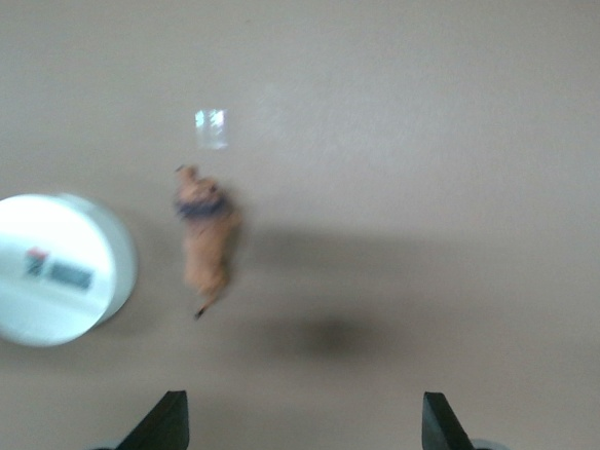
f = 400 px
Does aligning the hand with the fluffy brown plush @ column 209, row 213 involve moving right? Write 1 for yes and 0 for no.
0
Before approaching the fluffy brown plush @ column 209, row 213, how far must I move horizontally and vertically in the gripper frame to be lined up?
Left: 3.0 in, up: 3.1 in.
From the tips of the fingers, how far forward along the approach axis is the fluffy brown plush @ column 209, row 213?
Around 4.7 in.
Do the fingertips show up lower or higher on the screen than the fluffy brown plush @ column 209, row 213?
Lower.
